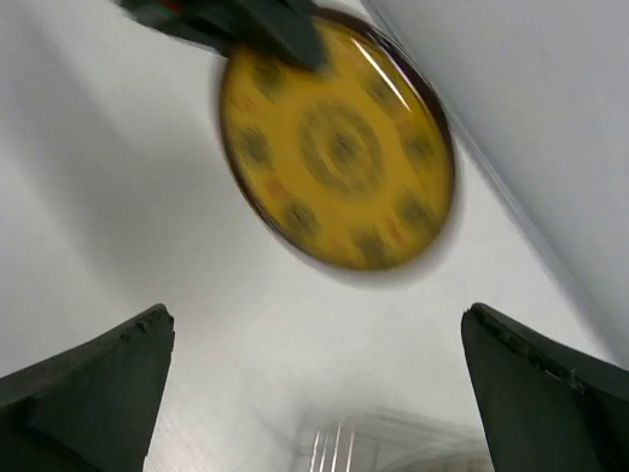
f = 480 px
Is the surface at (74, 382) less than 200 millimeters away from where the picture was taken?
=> yes
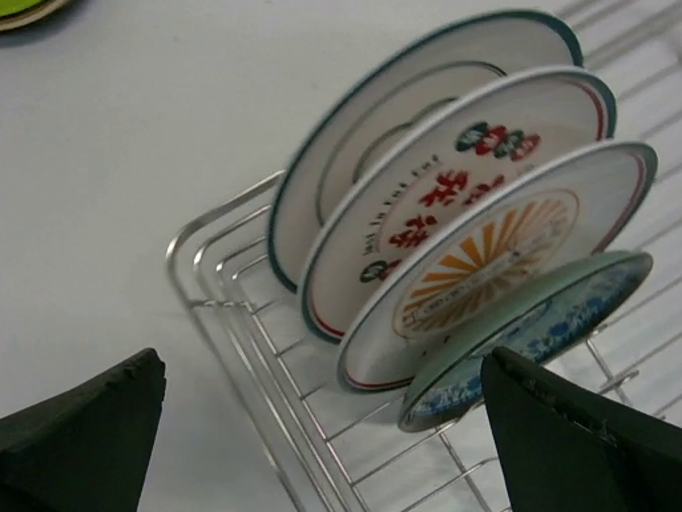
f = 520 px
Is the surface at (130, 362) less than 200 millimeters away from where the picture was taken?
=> yes
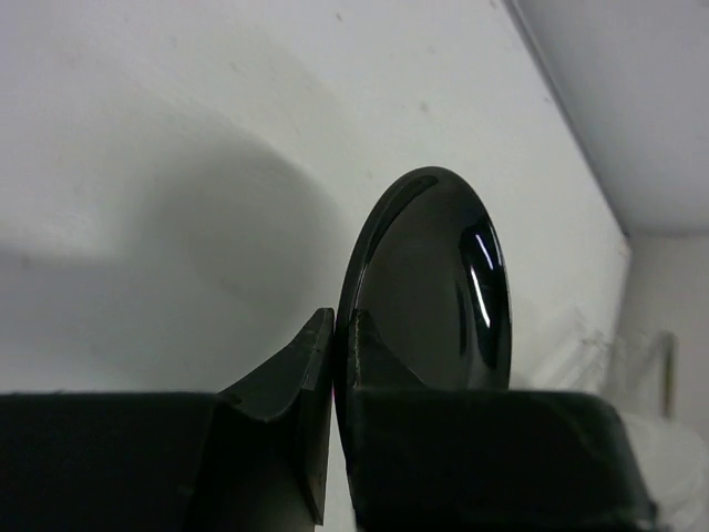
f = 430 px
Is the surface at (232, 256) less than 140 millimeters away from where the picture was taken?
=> no
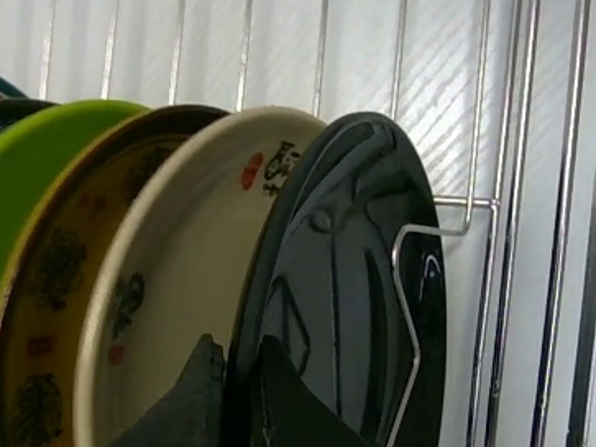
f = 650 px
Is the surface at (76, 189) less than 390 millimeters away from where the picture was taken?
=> yes
